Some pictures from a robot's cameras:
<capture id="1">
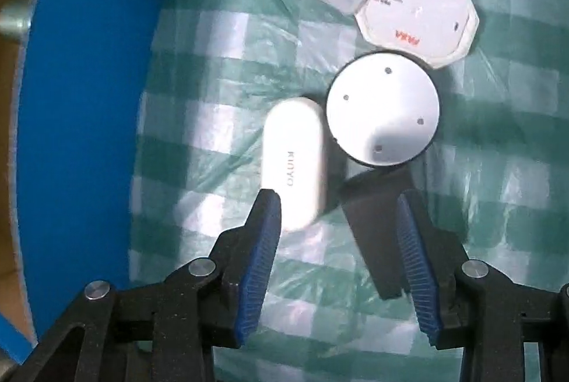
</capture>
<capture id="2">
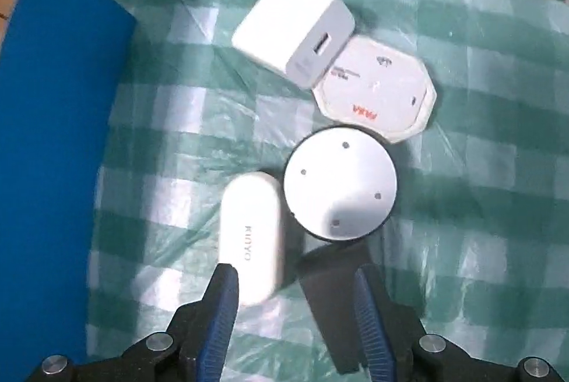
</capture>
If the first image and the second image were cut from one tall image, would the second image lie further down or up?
Up.

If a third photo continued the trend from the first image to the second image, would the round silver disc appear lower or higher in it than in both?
Lower.

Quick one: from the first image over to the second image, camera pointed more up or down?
Up.

